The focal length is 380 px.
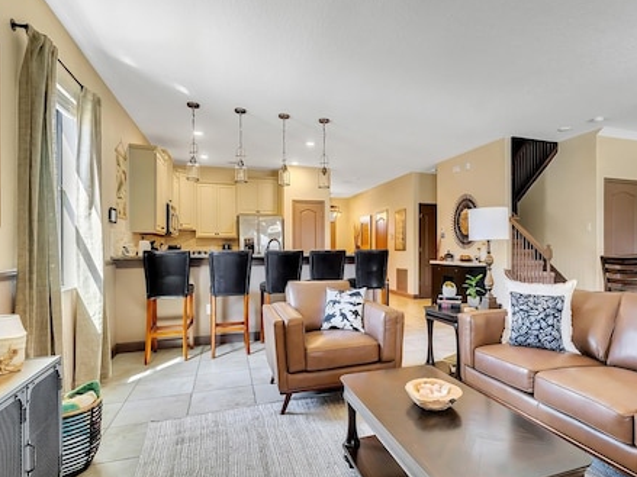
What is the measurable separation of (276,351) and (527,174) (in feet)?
16.9

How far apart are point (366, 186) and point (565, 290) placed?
7.91 metres

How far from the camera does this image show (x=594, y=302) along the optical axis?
232 cm

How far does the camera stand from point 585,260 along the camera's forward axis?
5.33m

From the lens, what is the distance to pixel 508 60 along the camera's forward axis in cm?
324

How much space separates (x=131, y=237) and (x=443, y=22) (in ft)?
14.3

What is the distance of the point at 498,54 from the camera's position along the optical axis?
10.4 ft

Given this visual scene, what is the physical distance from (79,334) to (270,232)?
4739 mm

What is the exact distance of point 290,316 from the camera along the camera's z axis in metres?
2.66

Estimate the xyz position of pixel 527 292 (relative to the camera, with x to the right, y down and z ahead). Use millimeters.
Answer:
(1506, 387, 2498)

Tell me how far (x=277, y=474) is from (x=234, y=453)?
359 mm

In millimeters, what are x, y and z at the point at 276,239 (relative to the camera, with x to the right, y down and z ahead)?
(-753, 59, 7773)

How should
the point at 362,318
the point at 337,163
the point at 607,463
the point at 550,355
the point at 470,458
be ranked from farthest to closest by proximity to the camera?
the point at 337,163 > the point at 362,318 > the point at 550,355 > the point at 607,463 > the point at 470,458

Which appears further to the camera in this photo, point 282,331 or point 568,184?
point 568,184

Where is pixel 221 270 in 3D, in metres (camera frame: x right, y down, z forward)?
(-0.97, 0.35, 4.15)

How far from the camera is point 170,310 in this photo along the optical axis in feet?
15.2

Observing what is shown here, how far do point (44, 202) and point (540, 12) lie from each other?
345 cm

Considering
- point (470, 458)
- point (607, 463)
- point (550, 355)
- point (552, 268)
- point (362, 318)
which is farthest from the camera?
point (552, 268)

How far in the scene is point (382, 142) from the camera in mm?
5995

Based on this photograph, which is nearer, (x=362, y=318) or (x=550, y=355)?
(x=550, y=355)

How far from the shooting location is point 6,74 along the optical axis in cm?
239

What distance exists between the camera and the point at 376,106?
4489 mm

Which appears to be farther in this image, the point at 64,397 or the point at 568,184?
the point at 568,184
